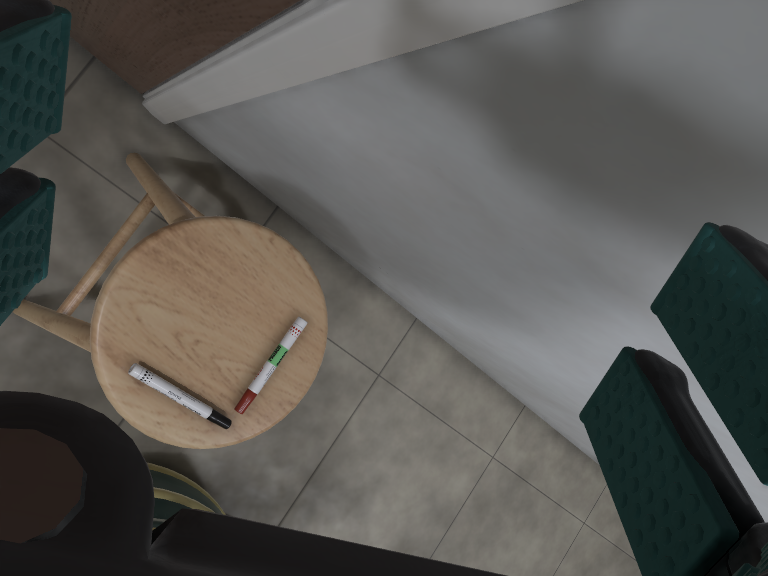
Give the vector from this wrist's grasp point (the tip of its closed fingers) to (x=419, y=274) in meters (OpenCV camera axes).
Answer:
(0.060, -0.014, 0.977)

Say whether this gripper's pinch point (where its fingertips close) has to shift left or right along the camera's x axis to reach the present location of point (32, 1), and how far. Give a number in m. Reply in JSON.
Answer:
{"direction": "left", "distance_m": 0.048}

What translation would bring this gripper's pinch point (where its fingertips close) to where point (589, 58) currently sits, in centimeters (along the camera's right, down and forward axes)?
(11.4, -11.7, 24.5)

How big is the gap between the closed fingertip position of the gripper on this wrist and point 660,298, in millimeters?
57

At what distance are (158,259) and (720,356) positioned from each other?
0.756 metres

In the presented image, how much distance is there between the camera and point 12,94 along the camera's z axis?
3.74 inches

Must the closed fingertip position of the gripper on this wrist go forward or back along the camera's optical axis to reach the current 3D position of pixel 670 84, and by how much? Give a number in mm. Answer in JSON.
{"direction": "forward", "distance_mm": 225}

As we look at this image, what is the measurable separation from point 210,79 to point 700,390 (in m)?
0.658

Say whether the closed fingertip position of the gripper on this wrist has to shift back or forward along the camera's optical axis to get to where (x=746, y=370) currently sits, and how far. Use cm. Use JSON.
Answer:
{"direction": "back", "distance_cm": 2.3}

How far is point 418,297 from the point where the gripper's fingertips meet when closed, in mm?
1158

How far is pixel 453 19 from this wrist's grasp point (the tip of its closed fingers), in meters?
0.304

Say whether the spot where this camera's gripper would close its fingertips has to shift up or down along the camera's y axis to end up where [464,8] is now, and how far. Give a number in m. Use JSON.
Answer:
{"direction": "up", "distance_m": 0.145}

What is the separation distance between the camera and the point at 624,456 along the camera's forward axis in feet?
0.431

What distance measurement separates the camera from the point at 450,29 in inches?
15.88

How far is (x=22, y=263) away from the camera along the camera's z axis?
0.115 metres

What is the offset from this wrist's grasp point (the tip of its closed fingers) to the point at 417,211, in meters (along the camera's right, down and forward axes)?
(0.042, -0.082, 0.682)

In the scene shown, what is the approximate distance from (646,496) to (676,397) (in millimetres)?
20

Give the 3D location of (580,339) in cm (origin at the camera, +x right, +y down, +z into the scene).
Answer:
(25.0, 6.5, 87.6)

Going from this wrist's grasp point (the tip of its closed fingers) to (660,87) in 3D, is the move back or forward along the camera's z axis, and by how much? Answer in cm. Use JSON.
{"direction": "forward", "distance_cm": 23.1}

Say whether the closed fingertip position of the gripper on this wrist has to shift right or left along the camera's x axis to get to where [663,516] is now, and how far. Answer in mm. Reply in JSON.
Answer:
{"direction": "right", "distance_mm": 50}
